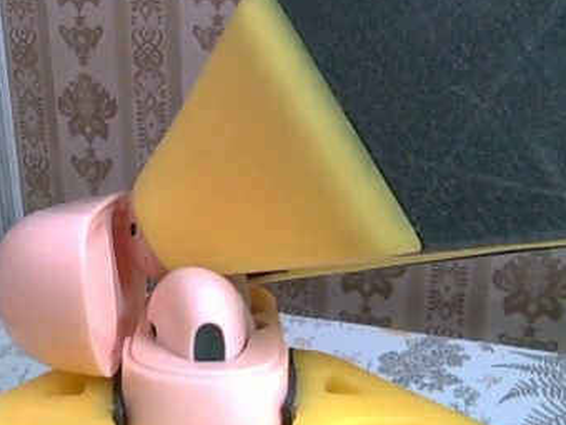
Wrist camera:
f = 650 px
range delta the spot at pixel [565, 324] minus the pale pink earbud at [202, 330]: 53.1 cm.
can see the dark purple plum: No.
